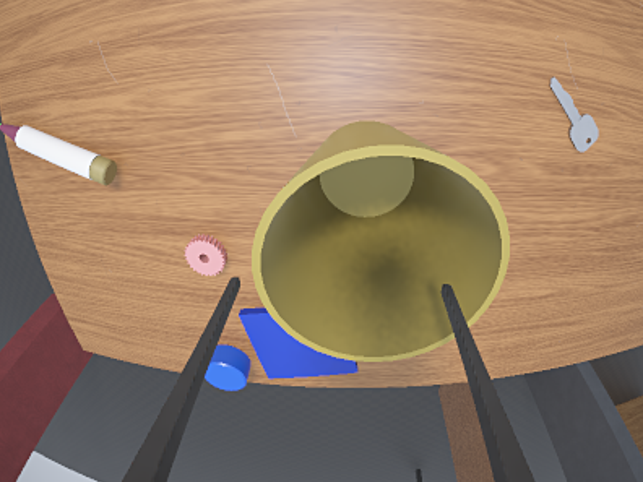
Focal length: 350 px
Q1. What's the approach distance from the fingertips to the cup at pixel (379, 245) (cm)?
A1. Estimated 6.7 centimetres.

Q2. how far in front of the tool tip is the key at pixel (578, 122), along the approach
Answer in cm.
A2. It's 9.8 centimetres.

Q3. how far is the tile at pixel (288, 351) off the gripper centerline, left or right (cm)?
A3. My estimate is 4.1 centimetres left.

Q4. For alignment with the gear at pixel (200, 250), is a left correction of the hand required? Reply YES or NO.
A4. YES.

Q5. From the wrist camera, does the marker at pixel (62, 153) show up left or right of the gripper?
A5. Left, judging by the image.

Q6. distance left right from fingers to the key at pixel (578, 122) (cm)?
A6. Roughly 14.8 centimetres right for the key at pixel (578, 122).

